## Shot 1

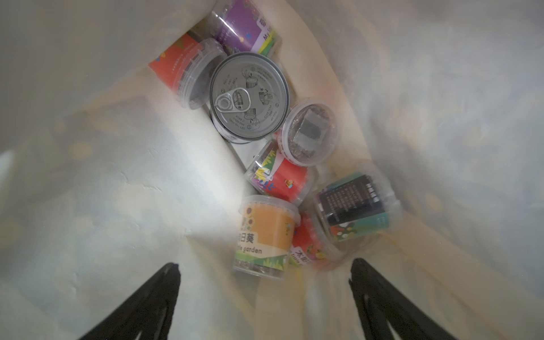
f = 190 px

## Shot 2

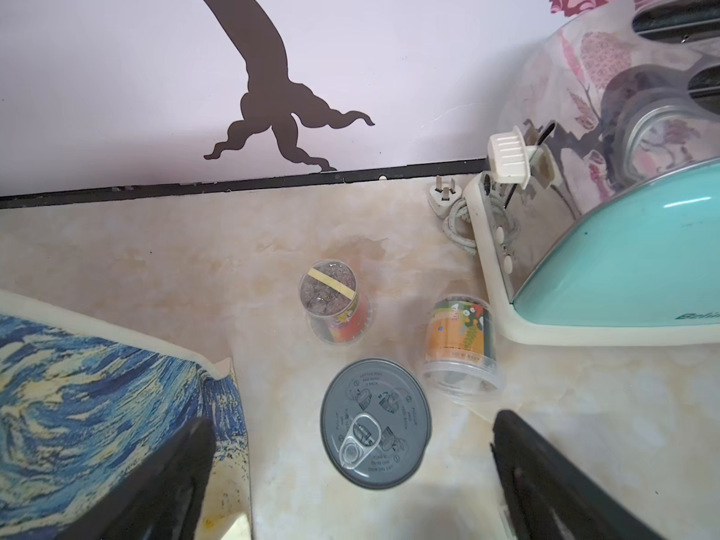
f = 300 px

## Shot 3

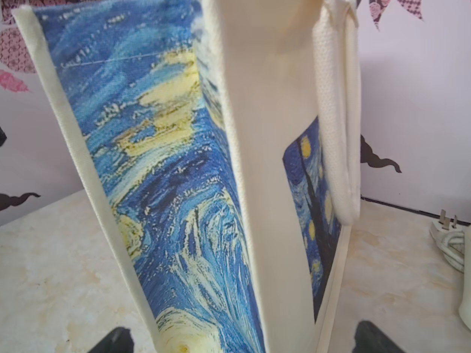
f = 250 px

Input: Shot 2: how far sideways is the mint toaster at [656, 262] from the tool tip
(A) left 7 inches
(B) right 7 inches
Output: B
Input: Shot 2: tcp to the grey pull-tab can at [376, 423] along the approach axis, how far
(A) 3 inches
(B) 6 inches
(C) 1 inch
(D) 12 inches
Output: A
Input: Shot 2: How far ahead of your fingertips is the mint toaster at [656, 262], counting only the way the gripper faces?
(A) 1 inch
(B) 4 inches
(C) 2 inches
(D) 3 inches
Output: B
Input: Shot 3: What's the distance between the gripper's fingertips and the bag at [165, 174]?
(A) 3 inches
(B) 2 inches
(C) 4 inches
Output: C
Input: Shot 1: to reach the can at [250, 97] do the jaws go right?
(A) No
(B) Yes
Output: A
